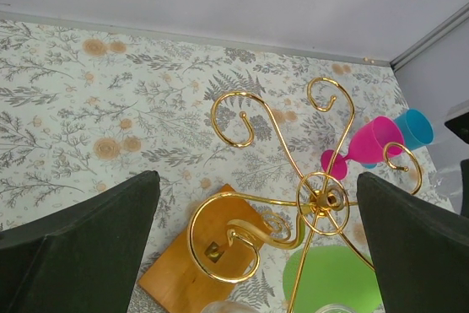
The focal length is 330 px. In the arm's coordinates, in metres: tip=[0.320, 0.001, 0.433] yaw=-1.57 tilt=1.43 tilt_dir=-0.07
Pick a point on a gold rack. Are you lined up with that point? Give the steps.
Gold rack: pixel (331, 199)
Spot straight below the gripper: (126, 281)
Offset right in the image ≈ 0.118 m
Offset up in the image ≈ 0.039 m
Image right, in the arm's axes = (cos(yaw), sin(yaw)) = (cos(-1.57), sin(-1.57)) = (0.001, -1.000)
Image up, in the arm's axes = (-sin(yaw), cos(yaw)) = (1.000, 0.001)
Move = offset right × image right + offset up × image up = 0.118 × (0.001, -1.000) + 0.039 × (1.000, 0.001) = (0.039, -0.118) m
Target = tip + move = (0.320, 0.001) + (0.039, -0.118) = (0.359, -0.117) m
Distance to move = √(0.039² + (-0.118)²) = 0.124 m
Lined up (within 0.02 m)? 0.124 ≥ 0.02, so no
